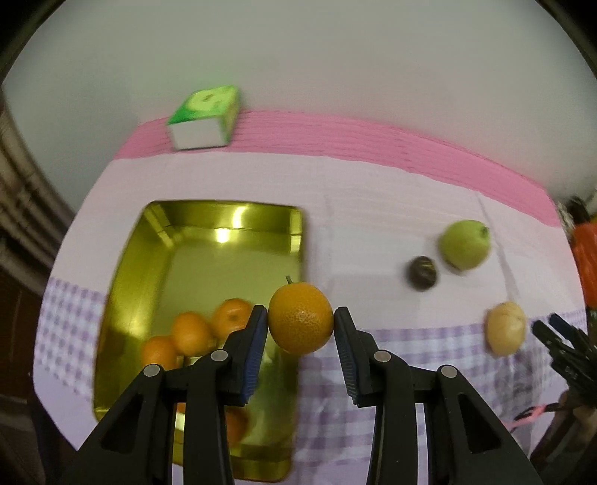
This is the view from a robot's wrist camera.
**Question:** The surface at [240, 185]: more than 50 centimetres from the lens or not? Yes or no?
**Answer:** no

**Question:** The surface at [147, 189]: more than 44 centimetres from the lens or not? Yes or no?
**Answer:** no

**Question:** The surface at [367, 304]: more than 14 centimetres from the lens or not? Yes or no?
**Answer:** yes

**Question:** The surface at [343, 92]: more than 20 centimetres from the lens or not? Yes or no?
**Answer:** yes

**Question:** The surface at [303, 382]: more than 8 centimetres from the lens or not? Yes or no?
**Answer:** yes

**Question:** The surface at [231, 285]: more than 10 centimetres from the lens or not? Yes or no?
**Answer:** yes

